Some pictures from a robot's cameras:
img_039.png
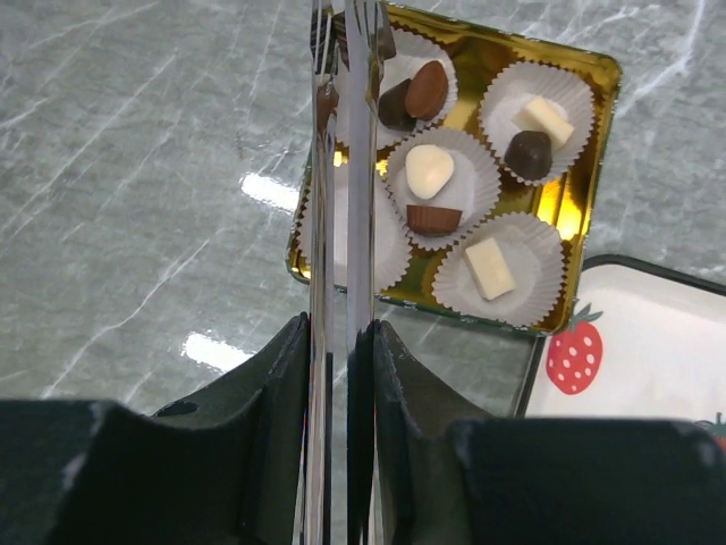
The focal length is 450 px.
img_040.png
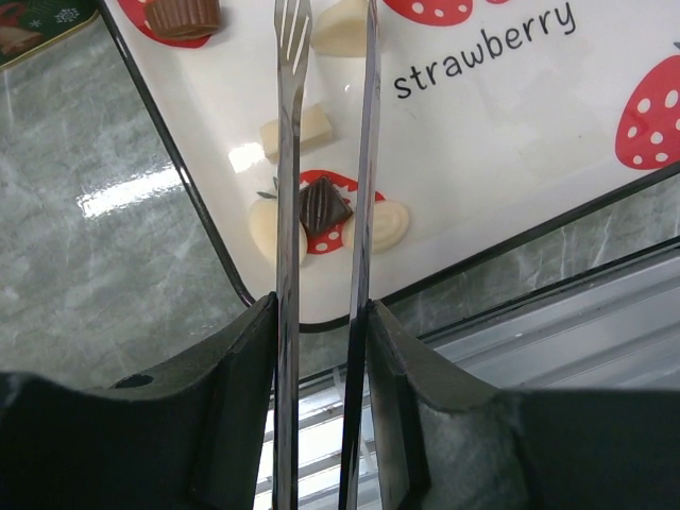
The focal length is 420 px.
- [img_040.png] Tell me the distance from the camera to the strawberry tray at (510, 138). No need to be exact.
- around 23 centimetres
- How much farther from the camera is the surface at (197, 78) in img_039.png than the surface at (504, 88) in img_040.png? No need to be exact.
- 8 centimetres
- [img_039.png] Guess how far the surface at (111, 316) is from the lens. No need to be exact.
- around 30 centimetres
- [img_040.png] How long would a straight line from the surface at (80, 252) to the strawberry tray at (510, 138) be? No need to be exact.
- around 25 centimetres
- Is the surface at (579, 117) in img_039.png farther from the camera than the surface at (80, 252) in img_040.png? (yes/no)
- yes
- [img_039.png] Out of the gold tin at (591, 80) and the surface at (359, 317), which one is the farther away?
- the gold tin at (591, 80)
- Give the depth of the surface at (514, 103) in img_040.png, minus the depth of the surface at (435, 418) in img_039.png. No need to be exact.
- 16 centimetres
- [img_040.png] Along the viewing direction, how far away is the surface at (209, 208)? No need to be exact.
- around 22 centimetres
